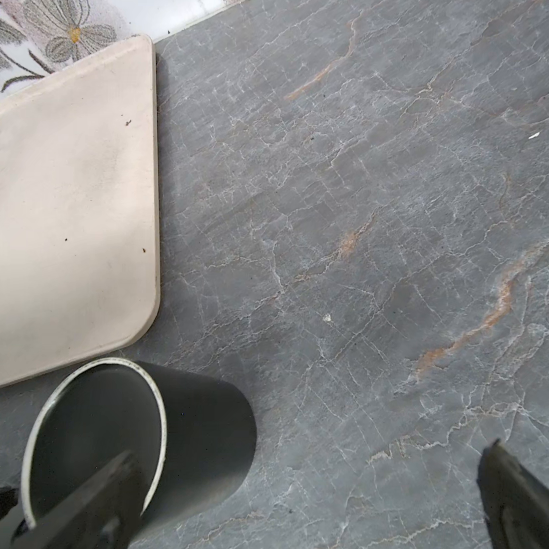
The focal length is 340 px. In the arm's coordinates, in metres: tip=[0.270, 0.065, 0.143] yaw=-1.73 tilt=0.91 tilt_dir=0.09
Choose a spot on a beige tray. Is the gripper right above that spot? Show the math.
Beige tray: pixel (46, 290)
Spot straight below the gripper: (370, 450)
Gap right in the image ~ -0.303 m
Gap up in the image ~ 0.131 m
Image right, in the arm's axes = (cos(yaw), sin(yaw)) = (cos(-1.73), sin(-1.73)) = (-0.159, -0.987)
Image up, in the arm's axes = (-sin(yaw), cos(yaw)) = (0.987, -0.159)
Move = gap right * image right + gap up * image up = -0.303 * (-0.159, -0.987) + 0.131 * (0.987, -0.159) = (0.177, 0.278) m
New position = tip + move = (0.270, 0.065) + (0.177, 0.278) = (0.447, 0.343) m
Distance to move = sqrt(0.177**2 + 0.278**2) = 0.330 m
Lined up (within 0.02 m)? 0.330 >= 0.02, so no
